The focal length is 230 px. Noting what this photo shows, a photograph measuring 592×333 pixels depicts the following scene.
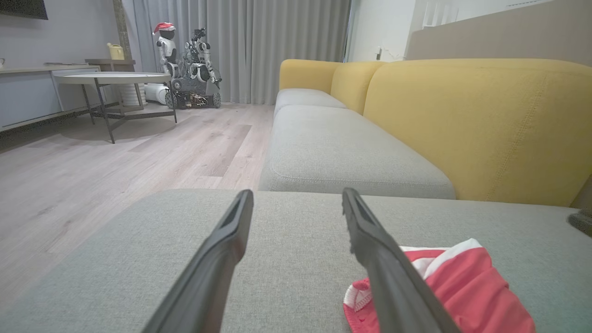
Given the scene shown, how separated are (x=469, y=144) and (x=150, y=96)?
138.90 inches

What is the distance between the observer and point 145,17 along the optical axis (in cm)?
302.6

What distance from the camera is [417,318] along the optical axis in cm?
5.2

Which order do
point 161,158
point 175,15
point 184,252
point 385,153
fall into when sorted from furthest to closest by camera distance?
point 175,15, point 161,158, point 385,153, point 184,252

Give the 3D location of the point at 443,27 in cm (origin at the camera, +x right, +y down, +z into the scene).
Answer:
(83.1, -84.1, 123.2)

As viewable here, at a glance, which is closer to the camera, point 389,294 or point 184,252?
point 389,294

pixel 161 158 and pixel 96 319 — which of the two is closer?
pixel 96 319

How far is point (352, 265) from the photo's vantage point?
0.903 feet

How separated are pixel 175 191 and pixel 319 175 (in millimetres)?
343

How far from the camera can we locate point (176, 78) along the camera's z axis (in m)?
3.006

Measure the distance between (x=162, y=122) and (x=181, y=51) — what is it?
1.648 meters

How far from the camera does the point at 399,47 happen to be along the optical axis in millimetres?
1702

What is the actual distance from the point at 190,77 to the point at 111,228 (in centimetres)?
316.1

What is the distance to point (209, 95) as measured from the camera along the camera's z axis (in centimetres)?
302.5

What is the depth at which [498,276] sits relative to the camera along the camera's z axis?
8.73 inches

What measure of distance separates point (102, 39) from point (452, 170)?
3.547 meters

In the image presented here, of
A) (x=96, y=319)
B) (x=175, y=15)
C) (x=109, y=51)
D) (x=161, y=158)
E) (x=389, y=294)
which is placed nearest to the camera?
(x=389, y=294)

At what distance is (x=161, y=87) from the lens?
2.860m

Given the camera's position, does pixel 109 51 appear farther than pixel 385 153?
Yes

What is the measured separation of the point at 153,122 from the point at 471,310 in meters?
2.617

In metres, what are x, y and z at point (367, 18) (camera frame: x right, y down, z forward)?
(0.782, -1.730, 2.428)

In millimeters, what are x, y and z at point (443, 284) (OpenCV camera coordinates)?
(141, 103, 210)

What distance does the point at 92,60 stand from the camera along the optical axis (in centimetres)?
211.6
